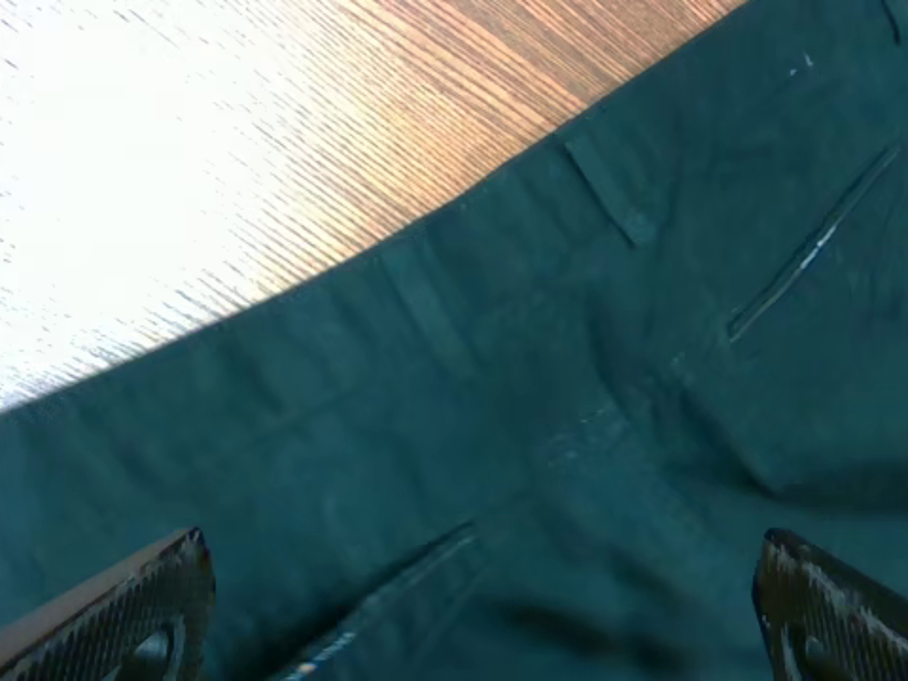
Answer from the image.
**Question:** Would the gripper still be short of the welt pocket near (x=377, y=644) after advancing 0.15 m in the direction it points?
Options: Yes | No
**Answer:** No

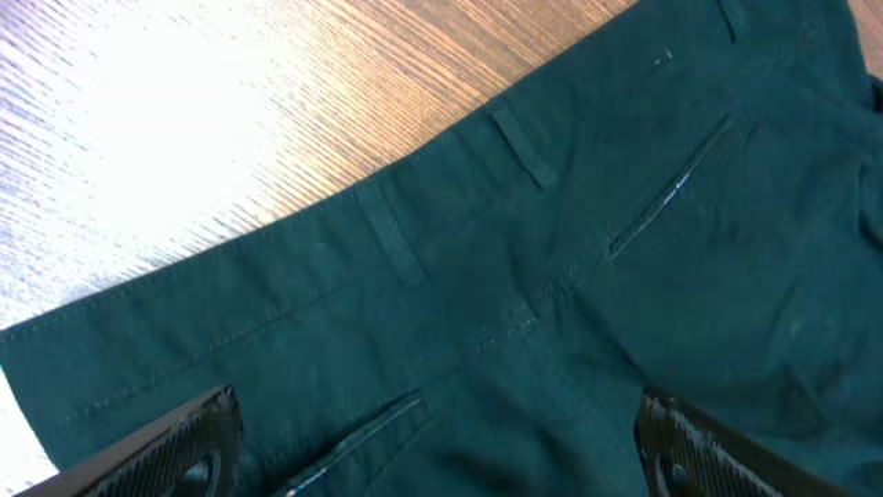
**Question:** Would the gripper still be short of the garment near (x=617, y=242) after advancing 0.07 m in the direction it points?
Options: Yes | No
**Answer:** Yes

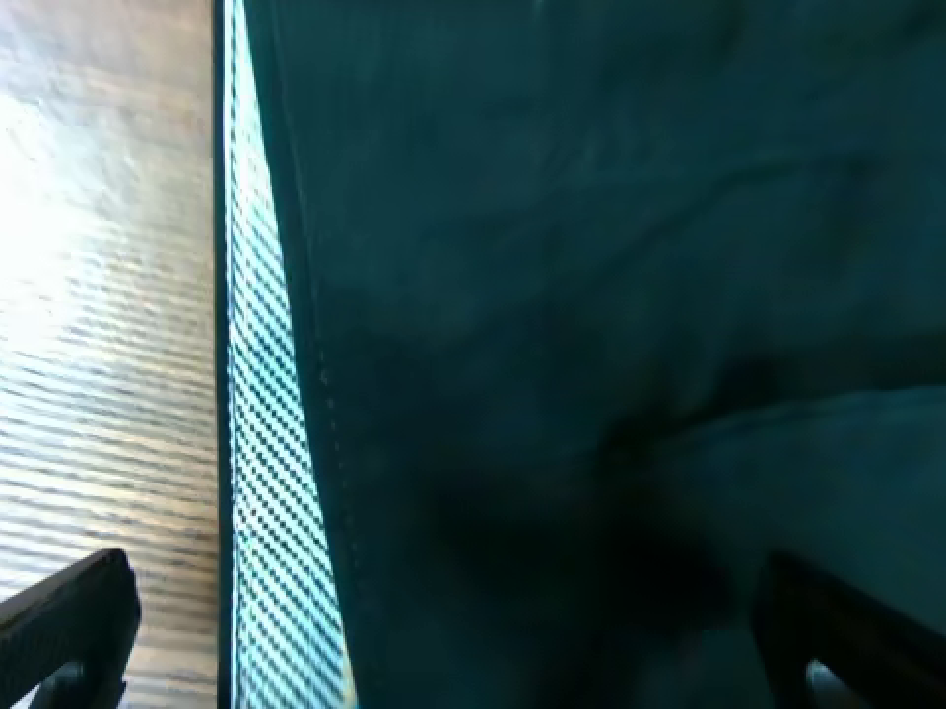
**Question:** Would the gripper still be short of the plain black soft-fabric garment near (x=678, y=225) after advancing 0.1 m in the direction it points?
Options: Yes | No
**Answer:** No

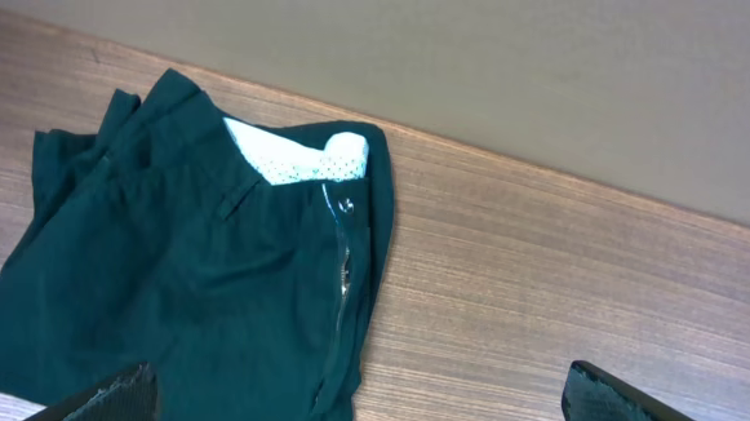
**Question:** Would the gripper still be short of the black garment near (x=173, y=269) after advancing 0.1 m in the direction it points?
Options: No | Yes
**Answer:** Yes

